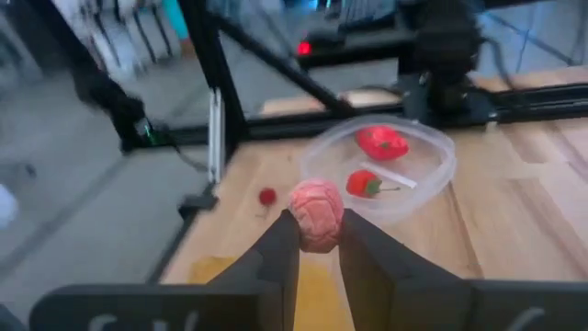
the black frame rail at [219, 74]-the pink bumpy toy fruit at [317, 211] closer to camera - The pink bumpy toy fruit.
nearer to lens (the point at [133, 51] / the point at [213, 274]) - The point at [213, 274].
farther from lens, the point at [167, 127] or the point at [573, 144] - The point at [167, 127].
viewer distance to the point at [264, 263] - 6.5 cm.
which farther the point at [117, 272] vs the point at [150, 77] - The point at [150, 77].
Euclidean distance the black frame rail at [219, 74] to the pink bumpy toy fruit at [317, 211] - 45.2 cm.
